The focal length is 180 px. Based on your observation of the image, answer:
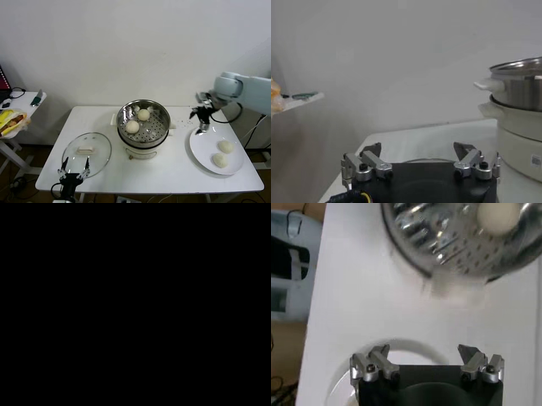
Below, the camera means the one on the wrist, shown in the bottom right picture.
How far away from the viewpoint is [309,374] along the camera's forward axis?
424 millimetres

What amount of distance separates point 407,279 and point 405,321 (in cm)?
10.8

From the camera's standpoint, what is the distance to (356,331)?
0.443 meters

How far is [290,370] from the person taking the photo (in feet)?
3.285

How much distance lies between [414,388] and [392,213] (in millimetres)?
291

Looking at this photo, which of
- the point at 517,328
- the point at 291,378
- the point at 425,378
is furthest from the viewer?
the point at 291,378

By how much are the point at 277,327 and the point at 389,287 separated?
2.866 feet

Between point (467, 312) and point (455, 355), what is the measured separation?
0.389ft

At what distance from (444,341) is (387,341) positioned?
5.63 inches

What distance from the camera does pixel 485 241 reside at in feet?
1.083

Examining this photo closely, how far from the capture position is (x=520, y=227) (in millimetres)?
322

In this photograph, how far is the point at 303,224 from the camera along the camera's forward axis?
99.0 centimetres

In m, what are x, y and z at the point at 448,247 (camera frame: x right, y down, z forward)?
(0.077, -0.105, 0.326)

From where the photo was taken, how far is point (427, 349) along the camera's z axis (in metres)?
0.454

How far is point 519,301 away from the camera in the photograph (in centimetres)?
48.3

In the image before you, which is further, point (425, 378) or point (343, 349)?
point (343, 349)

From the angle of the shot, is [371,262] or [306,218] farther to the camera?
[306,218]

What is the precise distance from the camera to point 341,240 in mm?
458

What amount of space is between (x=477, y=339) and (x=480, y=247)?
24.8cm

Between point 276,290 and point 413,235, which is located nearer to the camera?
point 413,235

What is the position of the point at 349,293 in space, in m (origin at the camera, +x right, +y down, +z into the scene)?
(-0.139, -0.028, 0.449)

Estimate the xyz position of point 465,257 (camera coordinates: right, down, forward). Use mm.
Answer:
(110, -87, 326)

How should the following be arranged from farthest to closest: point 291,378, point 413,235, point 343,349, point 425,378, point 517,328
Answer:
point 291,378 → point 517,328 → point 343,349 → point 413,235 → point 425,378
